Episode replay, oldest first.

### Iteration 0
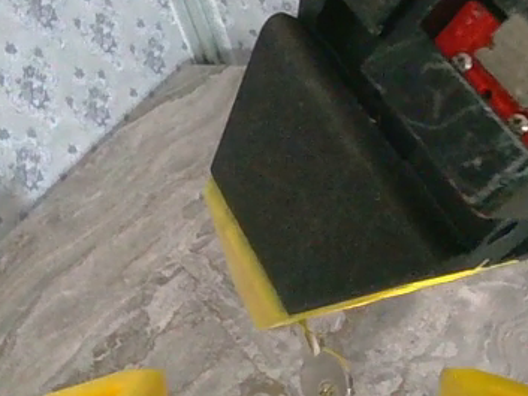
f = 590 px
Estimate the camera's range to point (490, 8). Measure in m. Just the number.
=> 0.07
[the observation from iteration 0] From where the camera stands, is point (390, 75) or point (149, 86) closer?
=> point (390, 75)

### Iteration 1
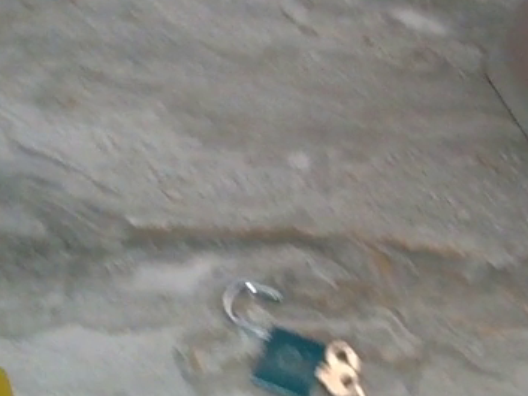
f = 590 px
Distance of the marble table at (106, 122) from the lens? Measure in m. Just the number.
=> 0.30
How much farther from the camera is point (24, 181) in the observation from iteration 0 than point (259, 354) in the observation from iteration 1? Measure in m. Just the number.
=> 0.38
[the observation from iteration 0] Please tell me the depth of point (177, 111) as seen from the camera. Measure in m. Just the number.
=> 0.71
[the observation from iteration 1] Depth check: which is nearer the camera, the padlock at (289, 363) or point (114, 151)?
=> padlock at (289, 363)
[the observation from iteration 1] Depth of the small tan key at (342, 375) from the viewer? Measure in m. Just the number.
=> 0.24
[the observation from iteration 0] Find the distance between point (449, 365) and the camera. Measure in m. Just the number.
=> 0.36
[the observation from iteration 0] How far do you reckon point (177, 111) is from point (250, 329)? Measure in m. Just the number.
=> 0.36
